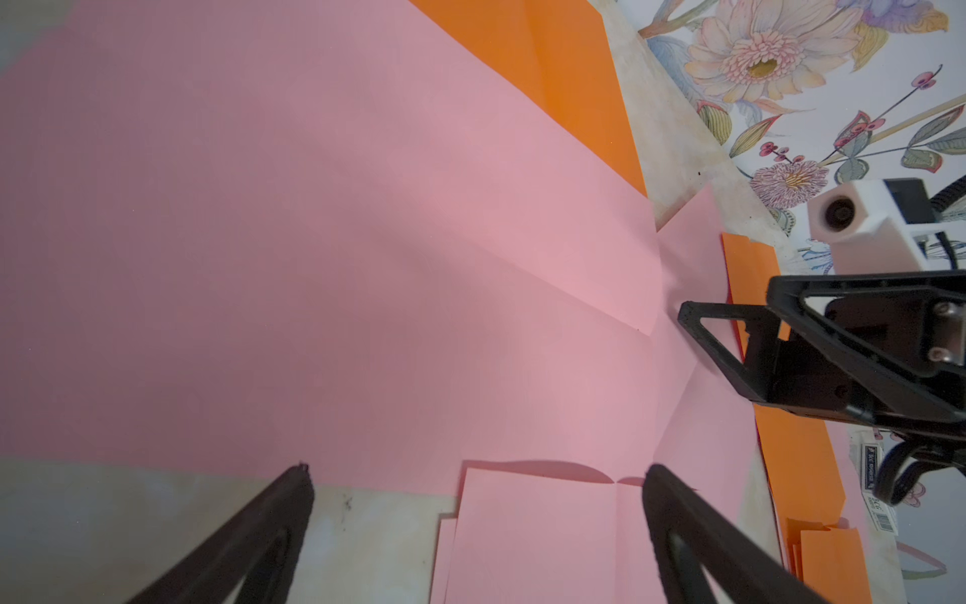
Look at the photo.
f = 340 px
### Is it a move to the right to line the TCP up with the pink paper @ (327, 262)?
no

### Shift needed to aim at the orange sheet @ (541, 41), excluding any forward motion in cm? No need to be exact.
The move is 4 centimetres to the right and 13 centimetres up.

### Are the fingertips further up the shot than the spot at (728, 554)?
Yes.

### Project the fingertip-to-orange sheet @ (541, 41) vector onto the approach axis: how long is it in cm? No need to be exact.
22 centimetres from the fingertips.

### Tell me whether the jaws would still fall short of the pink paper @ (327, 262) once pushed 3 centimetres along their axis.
yes

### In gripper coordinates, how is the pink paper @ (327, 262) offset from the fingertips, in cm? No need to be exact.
Using the gripper's own axes, the move from the fingertips to the pink paper @ (327, 262) is 6 centimetres to the left, 4 centimetres up and 6 centimetres forward.

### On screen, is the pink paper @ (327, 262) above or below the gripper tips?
The pink paper @ (327, 262) appears above the gripper tips in the 2D image.

